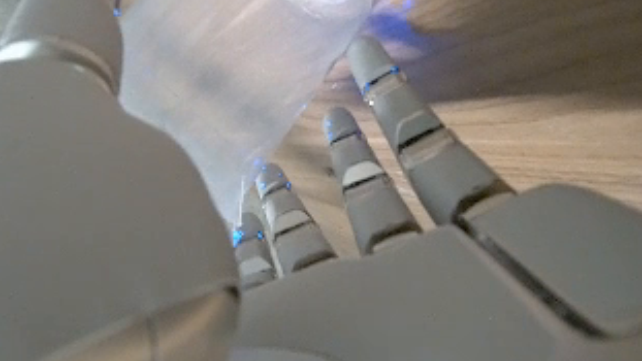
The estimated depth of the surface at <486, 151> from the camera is 22 centimetres.
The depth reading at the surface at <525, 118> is 18 centimetres.
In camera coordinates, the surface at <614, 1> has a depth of 12 centimetres.
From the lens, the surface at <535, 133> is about 19 centimetres away.
